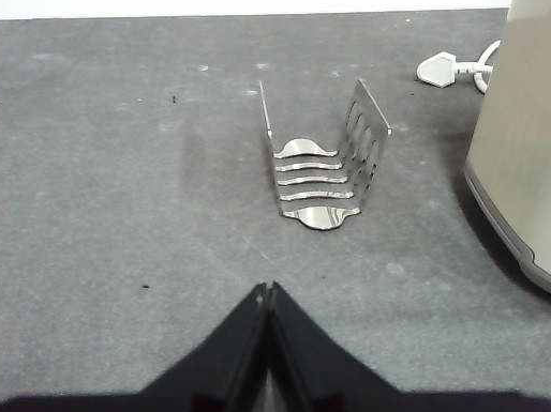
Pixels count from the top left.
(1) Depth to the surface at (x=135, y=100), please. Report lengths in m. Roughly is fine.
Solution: Roughly 0.46 metres.
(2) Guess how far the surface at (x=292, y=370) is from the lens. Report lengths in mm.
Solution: Roughly 87 millimetres.
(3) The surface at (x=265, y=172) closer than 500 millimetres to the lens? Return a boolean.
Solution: True
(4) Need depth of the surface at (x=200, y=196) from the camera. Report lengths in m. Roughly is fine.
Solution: Roughly 0.34 metres.
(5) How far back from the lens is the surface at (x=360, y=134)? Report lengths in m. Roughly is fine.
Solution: Roughly 0.35 metres.
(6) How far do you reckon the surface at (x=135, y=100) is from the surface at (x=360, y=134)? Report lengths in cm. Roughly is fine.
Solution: Roughly 23 centimetres.
